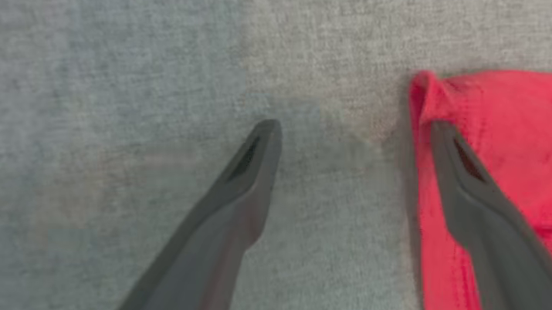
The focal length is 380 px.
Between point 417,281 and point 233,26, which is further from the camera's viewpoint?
point 417,281

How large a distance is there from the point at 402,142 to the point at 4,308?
11.9 centimetres

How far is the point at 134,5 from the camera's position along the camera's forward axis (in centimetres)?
9.5

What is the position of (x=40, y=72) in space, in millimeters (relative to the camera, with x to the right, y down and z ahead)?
(-56, -20, 98)

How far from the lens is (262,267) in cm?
11.8

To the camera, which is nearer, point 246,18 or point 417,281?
point 246,18

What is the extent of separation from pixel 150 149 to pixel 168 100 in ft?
0.04

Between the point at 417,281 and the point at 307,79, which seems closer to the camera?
the point at 307,79

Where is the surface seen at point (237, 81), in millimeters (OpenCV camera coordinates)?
(-10, -20, 101)

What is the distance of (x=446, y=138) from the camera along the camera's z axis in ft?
0.29

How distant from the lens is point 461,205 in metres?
0.07

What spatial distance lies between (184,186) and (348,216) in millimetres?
48

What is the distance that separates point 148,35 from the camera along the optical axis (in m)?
0.10

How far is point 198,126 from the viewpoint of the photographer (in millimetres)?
104

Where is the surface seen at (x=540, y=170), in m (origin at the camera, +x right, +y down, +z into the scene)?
(0.085, 0.006, 0.109)

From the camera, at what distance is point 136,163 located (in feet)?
0.35

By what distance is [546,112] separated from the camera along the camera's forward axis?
0.340 ft

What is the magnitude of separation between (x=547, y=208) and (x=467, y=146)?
0.190ft

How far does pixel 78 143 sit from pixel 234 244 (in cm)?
5.2

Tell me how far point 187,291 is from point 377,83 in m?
0.07

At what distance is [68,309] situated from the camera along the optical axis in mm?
117
